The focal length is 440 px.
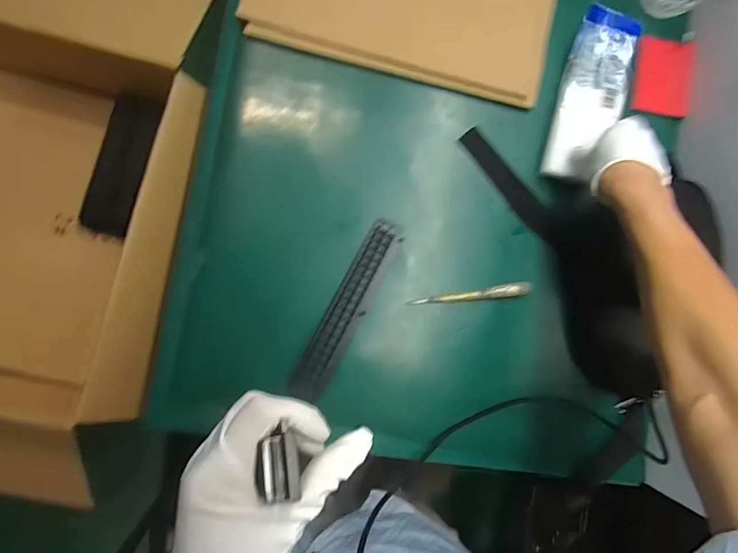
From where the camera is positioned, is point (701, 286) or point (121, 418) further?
point (121, 418)

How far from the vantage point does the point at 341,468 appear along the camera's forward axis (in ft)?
0.813

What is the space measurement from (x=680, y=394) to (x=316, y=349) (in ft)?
1.162

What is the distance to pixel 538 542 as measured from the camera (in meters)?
1.075

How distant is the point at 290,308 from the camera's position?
1.825 feet

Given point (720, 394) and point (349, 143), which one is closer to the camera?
point (720, 394)

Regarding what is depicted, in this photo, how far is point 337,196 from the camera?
59.6cm

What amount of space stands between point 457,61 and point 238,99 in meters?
0.297

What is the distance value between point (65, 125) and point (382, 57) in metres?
0.725

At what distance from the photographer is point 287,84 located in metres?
0.586

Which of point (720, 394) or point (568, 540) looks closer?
point (720, 394)

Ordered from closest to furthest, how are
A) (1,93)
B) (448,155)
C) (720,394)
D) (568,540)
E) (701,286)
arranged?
(720,394)
(701,286)
(448,155)
(1,93)
(568,540)

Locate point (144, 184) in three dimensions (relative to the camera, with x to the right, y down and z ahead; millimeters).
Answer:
(-305, -126, 613)

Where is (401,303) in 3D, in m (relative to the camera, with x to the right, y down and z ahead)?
(0.045, 0.037, 0.593)

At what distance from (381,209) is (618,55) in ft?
1.197

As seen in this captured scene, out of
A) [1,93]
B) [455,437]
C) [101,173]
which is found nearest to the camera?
[455,437]

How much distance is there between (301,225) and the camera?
582 millimetres

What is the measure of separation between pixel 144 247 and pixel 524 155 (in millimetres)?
528

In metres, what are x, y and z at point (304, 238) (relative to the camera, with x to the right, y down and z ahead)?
(-0.084, -0.050, 0.580)

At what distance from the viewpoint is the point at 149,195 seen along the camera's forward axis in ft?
2.027

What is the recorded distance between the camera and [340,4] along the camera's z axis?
0.596 m

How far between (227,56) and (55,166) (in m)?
0.589

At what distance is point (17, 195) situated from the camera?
0.897 m
